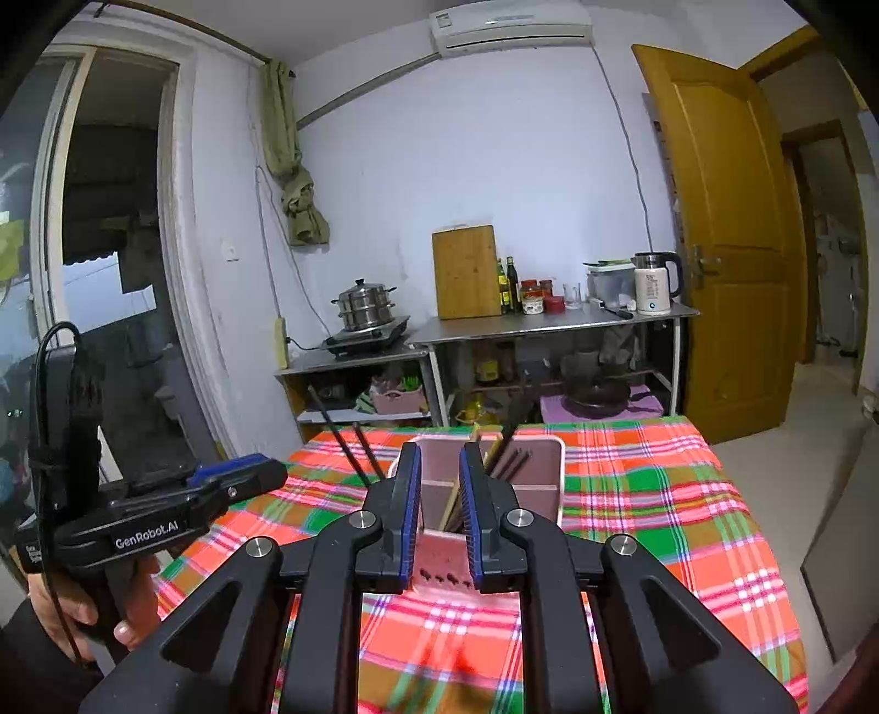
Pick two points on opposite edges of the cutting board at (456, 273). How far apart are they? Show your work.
Physical size: about 31.5 cm
Edges: (434, 275), (497, 270)
Apparent size = sqrt((497 - 434)^2 + (275 - 270)^2) = 63 px
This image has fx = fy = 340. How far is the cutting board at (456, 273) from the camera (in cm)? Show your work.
Distance from the camera = focal length * physical size / apparent size = 340 * 31.5 / 63 = 170.0 cm
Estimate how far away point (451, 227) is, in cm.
158.4
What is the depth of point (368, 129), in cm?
147.2
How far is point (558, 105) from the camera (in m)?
1.237
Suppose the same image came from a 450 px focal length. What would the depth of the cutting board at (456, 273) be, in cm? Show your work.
Distance from the camera = focal length * physical size / apparent size = 450 * 31.5 / 63 = 225.0 cm
